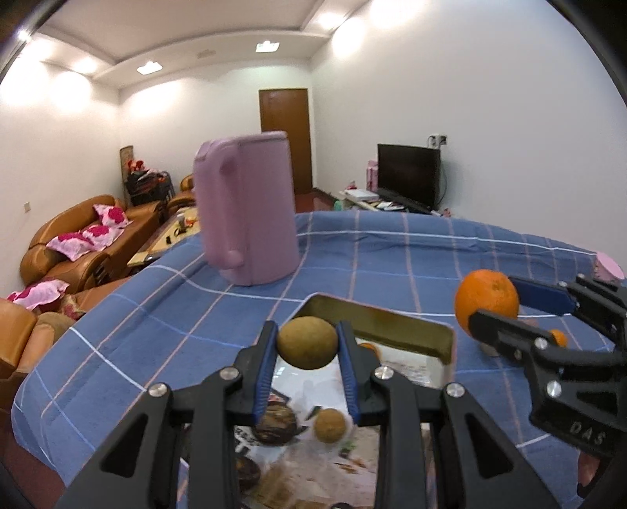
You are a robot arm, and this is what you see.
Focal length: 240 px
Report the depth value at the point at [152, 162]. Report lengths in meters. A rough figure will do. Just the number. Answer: 3.26
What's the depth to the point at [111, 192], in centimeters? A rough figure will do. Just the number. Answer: 274
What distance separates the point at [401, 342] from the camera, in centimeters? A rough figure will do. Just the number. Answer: 22
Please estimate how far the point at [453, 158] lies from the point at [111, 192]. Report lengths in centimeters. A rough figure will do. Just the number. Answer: 439
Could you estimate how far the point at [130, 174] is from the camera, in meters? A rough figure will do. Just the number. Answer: 2.85
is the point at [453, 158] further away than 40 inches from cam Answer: yes
